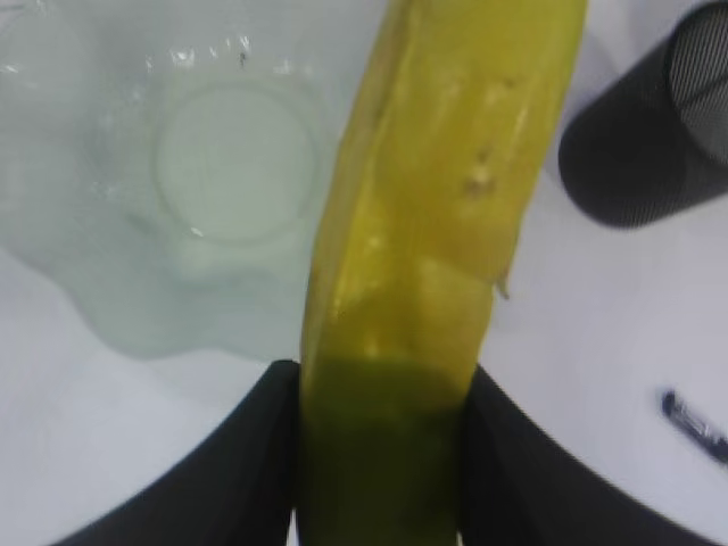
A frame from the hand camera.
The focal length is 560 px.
Input: the depth at the plate at (138, 228)?
(A) 0.311 m
(B) 0.558 m
(C) 1.001 m
(D) 1.797 m
Output: (A)
Input: The banana at (438, 193) from the plate at (138, 228), distance?
(A) 0.158 m
(B) 0.260 m
Output: (B)
Input: What depth would a depth sensor at the camera report for the banana at (438, 193)?
(A) 0.044 m
(B) 0.090 m
Output: (B)
Input: how far away is the spot at pixel (582, 444) from the camera in this shot
(A) 0.328 m
(B) 0.187 m
Output: (A)
Input: What is the distance between the camera and the spot at pixel (428, 354)?
(A) 0.295 m
(B) 0.168 m
(C) 0.096 m
Output: (C)
Input: Taking the spot at pixel (410, 208) as the reference, how far behind it is the spot at pixel (683, 458) in depth?
(A) 0.245 m
(B) 0.618 m
(C) 0.389 m
Output: (A)
Input: Depth estimate for the spot at pixel (577, 191), please.
(A) 0.342 m
(B) 0.606 m
(C) 1.072 m
Output: (A)
Input: What's the camera's distance to the spot at pixel (594, 216)?
(A) 0.742 m
(B) 0.346 m
(C) 0.075 m
(D) 0.161 m
Output: (B)
